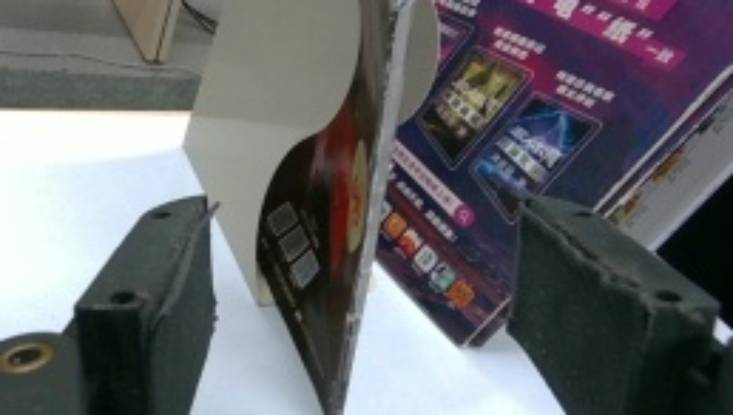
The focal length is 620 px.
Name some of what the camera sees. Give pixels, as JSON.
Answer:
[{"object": "red-titled magazine", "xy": [348, 240]}]

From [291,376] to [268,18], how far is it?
0.18m

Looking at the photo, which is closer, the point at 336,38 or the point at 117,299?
the point at 117,299

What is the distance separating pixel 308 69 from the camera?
0.28 meters

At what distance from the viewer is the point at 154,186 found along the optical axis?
14.29 inches

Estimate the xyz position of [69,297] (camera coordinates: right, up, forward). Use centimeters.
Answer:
(-14.1, -4.3, 28.1)

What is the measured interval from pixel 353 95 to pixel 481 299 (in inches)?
6.33

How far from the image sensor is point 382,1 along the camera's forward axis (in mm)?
182

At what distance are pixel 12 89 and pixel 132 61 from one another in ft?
1.24

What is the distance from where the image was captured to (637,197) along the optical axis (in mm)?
396

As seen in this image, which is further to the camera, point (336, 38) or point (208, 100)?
point (208, 100)

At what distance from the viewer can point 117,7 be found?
6.210 ft

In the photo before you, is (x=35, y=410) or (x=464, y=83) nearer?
(x=35, y=410)

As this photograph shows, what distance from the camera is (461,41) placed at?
37.2 cm

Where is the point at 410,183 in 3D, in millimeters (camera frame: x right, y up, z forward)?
(26, 15, 386)

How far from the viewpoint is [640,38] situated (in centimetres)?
32.2

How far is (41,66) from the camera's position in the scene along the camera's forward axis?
151.4cm
